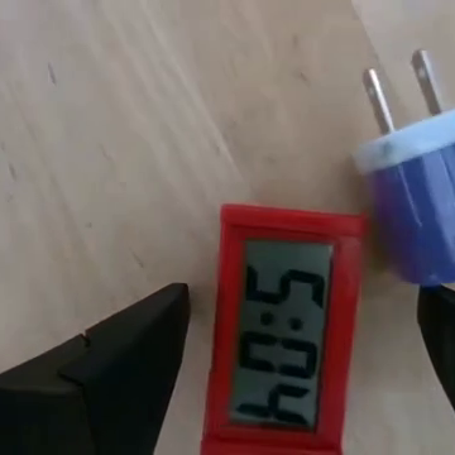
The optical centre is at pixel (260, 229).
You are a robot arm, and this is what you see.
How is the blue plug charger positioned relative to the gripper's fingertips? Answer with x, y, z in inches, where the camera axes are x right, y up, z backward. (1.1, 1.0, 0.9)
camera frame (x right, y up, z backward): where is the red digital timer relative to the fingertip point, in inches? (-0.2, -0.4, 0.3)
